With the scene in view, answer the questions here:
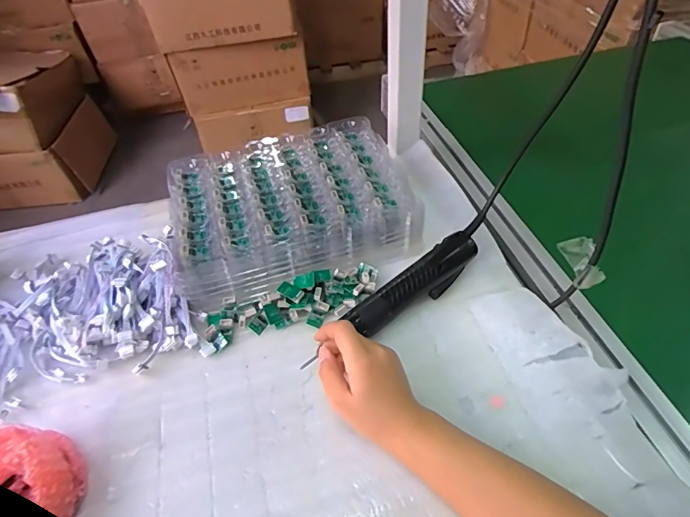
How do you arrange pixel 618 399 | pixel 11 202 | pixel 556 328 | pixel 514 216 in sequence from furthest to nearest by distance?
pixel 11 202 → pixel 514 216 → pixel 556 328 → pixel 618 399

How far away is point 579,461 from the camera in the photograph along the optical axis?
360 mm

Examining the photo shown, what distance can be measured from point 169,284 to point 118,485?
0.631 ft

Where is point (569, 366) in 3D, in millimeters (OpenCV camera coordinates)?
(210, 101, 411)

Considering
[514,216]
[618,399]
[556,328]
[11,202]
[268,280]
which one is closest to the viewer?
[618,399]

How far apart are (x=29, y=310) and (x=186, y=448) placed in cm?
25.8

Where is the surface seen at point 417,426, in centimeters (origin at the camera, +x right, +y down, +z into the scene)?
(5.7, 13.2, 34.3)

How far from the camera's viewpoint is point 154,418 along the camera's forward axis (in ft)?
1.347

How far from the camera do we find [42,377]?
451 millimetres

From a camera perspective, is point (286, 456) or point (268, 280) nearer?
point (286, 456)

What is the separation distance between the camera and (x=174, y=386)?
43.1cm

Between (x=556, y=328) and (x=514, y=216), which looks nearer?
(x=556, y=328)

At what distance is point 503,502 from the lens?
1.017 feet

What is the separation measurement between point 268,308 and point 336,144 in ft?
0.826

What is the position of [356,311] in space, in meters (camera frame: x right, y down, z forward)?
(0.012, 0.054, 0.443)

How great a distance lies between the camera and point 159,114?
253.9 cm

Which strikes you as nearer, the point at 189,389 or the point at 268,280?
the point at 189,389

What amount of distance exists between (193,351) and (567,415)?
363 mm

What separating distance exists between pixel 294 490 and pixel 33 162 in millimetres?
2081

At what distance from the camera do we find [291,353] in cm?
44.8

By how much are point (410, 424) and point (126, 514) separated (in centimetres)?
24.2

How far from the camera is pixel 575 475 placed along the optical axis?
35.5cm

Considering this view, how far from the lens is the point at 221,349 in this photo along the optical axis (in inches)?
17.92
